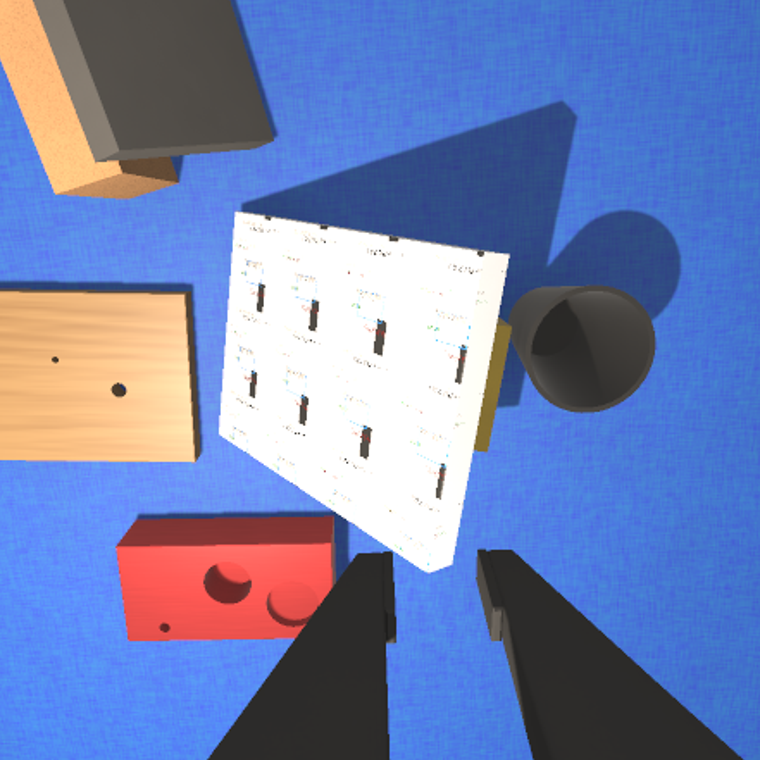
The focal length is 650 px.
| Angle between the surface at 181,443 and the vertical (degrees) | 90 |
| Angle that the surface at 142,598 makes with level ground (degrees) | 0 |
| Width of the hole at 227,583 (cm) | 3.2 |
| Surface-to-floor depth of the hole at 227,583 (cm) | 2.5 |
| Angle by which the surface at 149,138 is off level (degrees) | 63 |
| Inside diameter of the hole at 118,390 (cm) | 1.0 |
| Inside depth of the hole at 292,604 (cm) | 0.8 |
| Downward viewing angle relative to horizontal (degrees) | 76 |
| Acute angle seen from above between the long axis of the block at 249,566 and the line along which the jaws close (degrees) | 1 |
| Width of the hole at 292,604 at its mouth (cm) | 3.5 |
